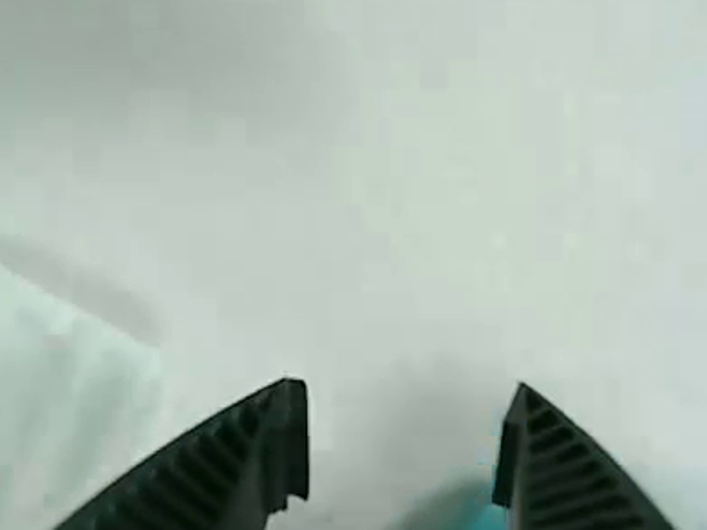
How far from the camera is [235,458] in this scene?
0.369ft

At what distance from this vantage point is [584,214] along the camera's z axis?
0.681 feet

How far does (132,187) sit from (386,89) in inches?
2.52

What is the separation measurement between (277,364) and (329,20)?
3.26 inches

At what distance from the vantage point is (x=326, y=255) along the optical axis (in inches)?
7.82

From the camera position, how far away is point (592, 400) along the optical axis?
214mm

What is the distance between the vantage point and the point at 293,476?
5.02 inches

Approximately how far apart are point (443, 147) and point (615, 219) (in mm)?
49

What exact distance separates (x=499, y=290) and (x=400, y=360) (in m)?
0.031

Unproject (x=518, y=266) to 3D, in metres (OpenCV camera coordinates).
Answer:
(0.042, 0.000, 0.206)

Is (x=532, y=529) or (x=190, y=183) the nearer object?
(x=532, y=529)

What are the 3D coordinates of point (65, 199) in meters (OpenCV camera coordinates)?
(-0.066, -0.015, 0.188)

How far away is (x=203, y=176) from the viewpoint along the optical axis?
0.630 feet

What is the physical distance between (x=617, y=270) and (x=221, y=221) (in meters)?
0.101

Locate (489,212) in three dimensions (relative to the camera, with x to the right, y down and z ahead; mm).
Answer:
(34, -13, 204)

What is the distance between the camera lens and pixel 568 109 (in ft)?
0.669

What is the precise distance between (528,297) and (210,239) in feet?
0.266

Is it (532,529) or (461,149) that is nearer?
(532,529)

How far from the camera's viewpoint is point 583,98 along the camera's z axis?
0.670 feet

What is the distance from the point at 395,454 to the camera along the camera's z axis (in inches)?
8.15
